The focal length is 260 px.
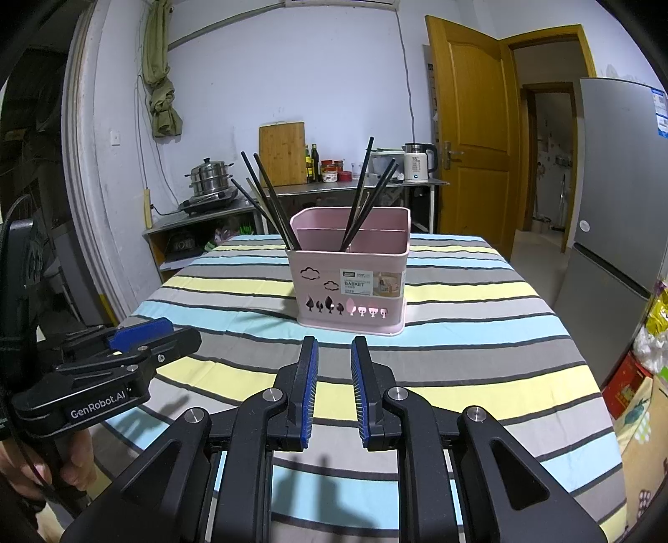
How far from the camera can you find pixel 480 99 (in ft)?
3.992

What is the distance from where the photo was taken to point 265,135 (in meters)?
1.492

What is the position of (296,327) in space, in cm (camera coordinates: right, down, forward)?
(-4.8, 6.4, 34.2)

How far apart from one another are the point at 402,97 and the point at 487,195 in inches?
37.60

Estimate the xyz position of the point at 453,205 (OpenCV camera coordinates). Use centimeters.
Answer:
(82.7, -50.9, 156.1)

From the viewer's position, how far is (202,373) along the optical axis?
272 mm

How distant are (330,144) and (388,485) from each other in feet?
5.976

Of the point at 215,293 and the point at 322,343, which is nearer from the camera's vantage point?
the point at 322,343

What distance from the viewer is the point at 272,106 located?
4.690 ft

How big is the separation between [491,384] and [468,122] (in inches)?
69.08

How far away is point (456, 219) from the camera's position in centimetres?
161.0

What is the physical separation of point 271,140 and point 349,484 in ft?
5.868

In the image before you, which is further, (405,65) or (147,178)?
(405,65)

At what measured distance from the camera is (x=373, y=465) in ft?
0.562

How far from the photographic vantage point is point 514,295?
33.9cm

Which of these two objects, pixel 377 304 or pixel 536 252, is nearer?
pixel 377 304

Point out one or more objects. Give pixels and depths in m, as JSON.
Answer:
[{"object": "wooden cutting board", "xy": [282, 155], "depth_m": 1.544}, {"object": "kettle", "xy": [418, 163], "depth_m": 1.307}, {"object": "striped tablecloth", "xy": [480, 334], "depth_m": 0.284}, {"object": "steamer pot", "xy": [209, 178], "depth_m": 1.284}, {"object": "pink utensil basket", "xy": [351, 288], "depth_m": 0.303}]

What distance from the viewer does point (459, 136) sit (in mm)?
1345
